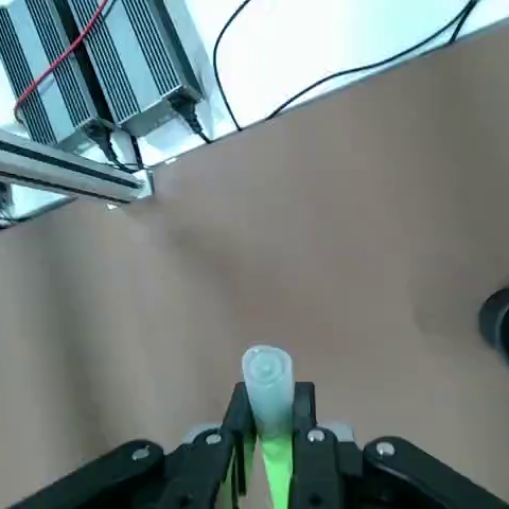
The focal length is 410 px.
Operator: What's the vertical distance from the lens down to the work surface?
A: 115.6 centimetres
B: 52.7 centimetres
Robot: B: 52.7 centimetres
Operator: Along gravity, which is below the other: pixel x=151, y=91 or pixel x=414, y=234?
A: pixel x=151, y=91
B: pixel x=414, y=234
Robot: B: pixel x=414, y=234
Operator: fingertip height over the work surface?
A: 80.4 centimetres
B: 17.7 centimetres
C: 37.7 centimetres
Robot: C: 37.7 centimetres
